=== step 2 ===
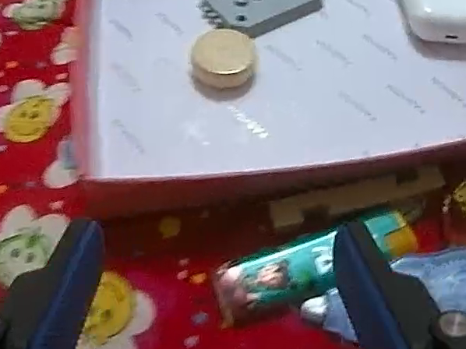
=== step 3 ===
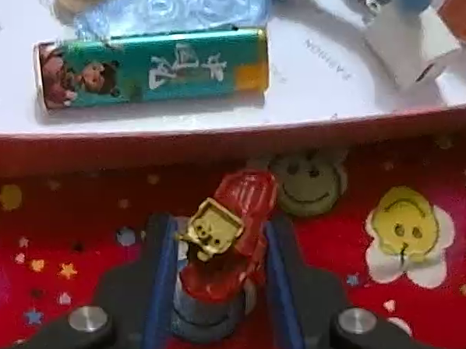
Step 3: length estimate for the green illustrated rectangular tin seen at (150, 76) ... 78 mm
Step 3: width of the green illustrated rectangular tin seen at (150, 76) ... 22 mm
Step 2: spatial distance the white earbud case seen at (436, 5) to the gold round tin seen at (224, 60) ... 121 mm
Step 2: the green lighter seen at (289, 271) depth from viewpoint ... 165 mm
